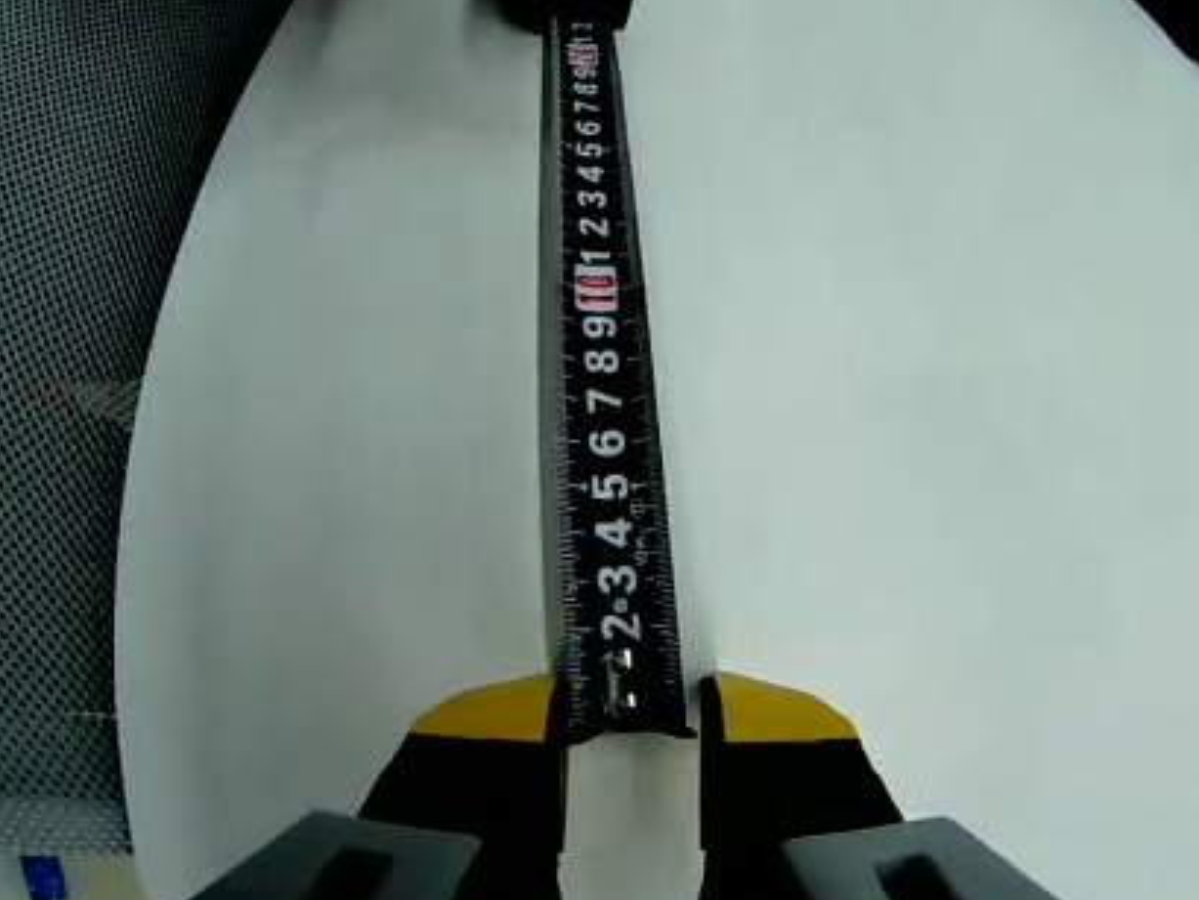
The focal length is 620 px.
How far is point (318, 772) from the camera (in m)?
0.115
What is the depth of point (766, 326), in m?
0.163
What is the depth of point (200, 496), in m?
0.141
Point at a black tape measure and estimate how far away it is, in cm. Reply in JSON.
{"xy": [622, 681], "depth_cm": 10.8}
